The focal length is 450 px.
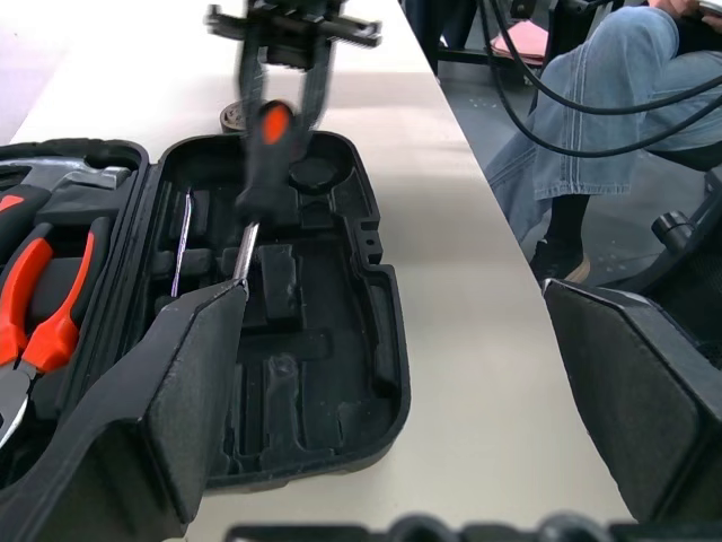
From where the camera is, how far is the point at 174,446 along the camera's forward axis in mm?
64

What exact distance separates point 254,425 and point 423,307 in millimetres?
113

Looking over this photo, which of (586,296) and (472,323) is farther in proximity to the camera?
(472,323)

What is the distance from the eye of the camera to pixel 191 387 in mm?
70

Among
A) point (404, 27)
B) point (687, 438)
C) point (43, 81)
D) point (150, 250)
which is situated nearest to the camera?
point (687, 438)

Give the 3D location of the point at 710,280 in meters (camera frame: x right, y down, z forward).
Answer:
(0.408, 0.009, 0.513)

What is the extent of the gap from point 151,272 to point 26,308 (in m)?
0.063

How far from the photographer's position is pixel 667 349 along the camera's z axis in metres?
0.067

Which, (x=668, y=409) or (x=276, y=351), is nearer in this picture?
(x=668, y=409)

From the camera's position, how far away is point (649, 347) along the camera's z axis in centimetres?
6.8

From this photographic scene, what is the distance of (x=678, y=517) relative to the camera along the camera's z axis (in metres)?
0.063

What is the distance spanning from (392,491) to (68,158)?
29.4 cm

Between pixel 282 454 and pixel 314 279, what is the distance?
103 millimetres

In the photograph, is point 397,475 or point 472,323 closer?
point 397,475

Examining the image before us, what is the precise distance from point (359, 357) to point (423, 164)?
0.611 ft

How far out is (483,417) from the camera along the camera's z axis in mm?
215

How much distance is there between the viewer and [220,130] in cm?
35.3

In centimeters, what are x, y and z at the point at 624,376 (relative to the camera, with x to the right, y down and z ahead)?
(4.4, 1.7, 7.3)

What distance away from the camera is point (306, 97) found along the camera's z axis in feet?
0.848

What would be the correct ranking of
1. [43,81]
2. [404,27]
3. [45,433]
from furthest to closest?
1. [404,27]
2. [43,81]
3. [45,433]

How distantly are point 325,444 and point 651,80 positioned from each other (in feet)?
3.276

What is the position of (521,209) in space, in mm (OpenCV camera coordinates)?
(379, -150, 1048)

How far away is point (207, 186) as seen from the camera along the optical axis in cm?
30.2
